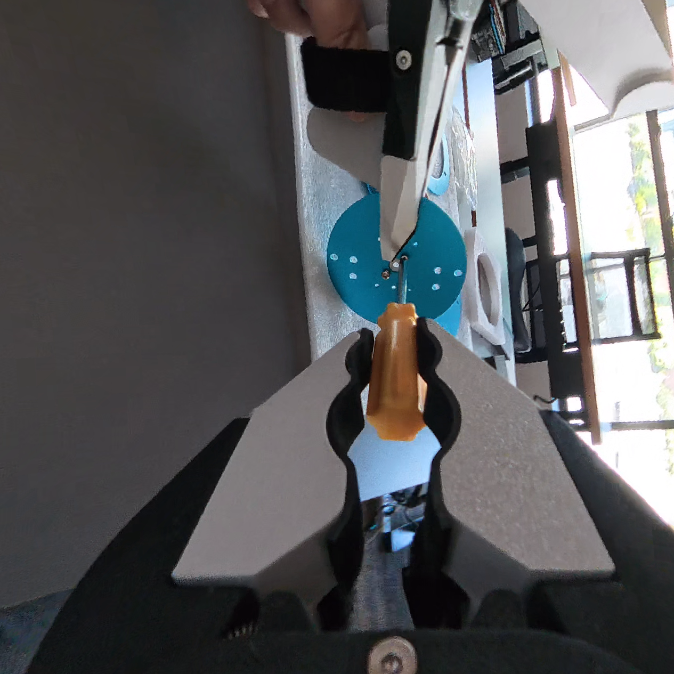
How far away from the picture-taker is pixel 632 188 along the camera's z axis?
3.124 meters

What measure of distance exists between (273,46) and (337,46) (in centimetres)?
8.9

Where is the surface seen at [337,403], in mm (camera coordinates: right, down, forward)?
(1, 16, 99)

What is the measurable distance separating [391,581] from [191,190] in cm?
168.1

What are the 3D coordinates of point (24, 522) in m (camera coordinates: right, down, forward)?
(-0.084, 0.052, 0.129)

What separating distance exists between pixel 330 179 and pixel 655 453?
3.529m

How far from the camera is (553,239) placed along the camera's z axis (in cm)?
137.5

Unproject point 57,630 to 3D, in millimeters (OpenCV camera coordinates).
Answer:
(-37, 40, 61)

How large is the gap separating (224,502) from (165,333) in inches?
4.27

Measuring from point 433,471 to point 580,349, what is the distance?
130.7 centimetres

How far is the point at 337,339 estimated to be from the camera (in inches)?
9.94

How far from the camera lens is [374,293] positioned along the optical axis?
0.840ft

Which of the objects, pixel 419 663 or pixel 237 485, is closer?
pixel 419 663

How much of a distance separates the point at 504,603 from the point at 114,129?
7.37 inches

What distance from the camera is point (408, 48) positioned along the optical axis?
0.521ft

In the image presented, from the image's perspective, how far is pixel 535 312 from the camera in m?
1.922

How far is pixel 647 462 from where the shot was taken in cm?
277.5

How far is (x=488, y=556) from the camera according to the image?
2.42 inches

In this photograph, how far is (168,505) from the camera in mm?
77
